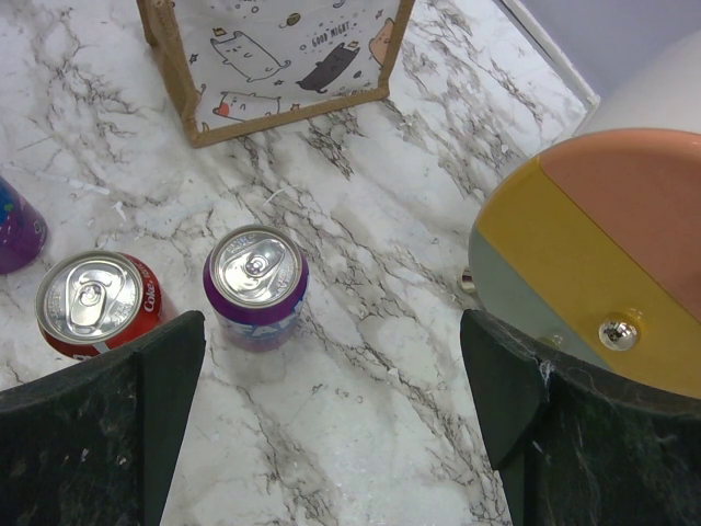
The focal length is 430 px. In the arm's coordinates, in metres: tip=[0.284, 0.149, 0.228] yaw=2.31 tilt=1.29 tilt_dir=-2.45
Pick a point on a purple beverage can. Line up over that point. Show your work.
Purple beverage can: at (256, 269)
Going straight down, the gripper lands at: (290, 394)
Offset right in the image ≈ -0.030 m
Offset up in the image ≈ 0.058 m
Image right, in the arm's axes = (cos(yaw), sin(yaw)) = (cos(2.31), sin(2.31)) = (-0.674, 0.739)
Image up, in the arm's axes = (-sin(yaw), cos(yaw)) = (-0.739, -0.674)
Move = offset right · image right + offset up · image up = -0.030 · (-0.674, 0.739) + 0.058 · (-0.739, -0.674) = (-0.023, -0.061) m
Goal = tip + move = (0.284, 0.149) + (-0.023, -0.061) = (0.261, 0.088) m
Length of the move = √((-0.023)² + (-0.061)²) = 0.065 m
Already lined up (within 0.02 m)? 0.065 ≥ 0.02, so no
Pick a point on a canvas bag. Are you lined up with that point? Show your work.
Canvas bag: at (249, 66)
Going straight down, the gripper lands at: (290, 394)
Offset right in the image ≈ -0.050 m
Offset up in the image ≈ 0.245 m
Image right, in the arm's axes = (cos(yaw), sin(yaw)) = (cos(2.31), sin(2.31)) = (-0.674, 0.739)
Image up, in the arm's axes = (-sin(yaw), cos(yaw)) = (-0.739, -0.674)
Move = offset right · image right + offset up · image up = -0.050 · (-0.674, 0.739) + 0.245 · (-0.739, -0.674) = (-0.147, -0.202) m
Goal = tip + move = (0.284, 0.149) + (-0.147, -0.202) = (0.137, -0.053) m
Length of the move = √((-0.147)² + (-0.202)²) = 0.250 m
Lined up (within 0.02 m)? 0.250 ≥ 0.02, so no
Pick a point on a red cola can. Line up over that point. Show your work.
Red cola can: at (99, 300)
Going straight down, the gripper lands at: (290, 394)
Offset right in the image ≈ -0.113 m
Offset up in the image ≈ 0.034 m
Image right, in the arm's axes = (cos(yaw), sin(yaw)) = (cos(2.31), sin(2.31)) = (-0.674, 0.739)
Image up, in the arm's axes = (-sin(yaw), cos(yaw)) = (-0.739, -0.674)
Move = offset right · image right + offset up · image up = -0.113 · (-0.674, 0.739) + 0.034 · (-0.739, -0.674) = (0.051, -0.106) m
Goal = tip + move = (0.284, 0.149) + (0.051, -0.106) = (0.335, 0.043) m
Length of the move = √(0.051² + (-0.106)²) = 0.118 m
Already lined up (within 0.02 m)? 0.118 ≥ 0.02, so no
